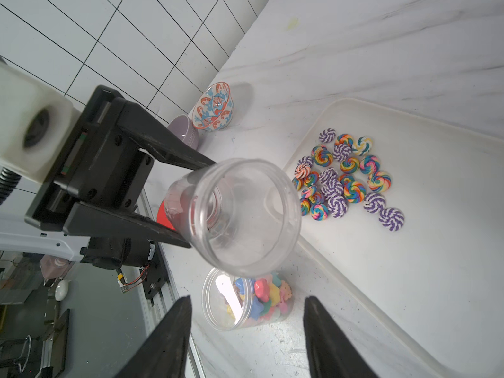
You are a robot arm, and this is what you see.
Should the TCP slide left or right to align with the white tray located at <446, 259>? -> Right.
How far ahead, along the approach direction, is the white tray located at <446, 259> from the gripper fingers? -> 110 millimeters.
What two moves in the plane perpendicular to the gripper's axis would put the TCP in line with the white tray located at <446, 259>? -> Right: 211 millimeters, down: 80 millimeters.
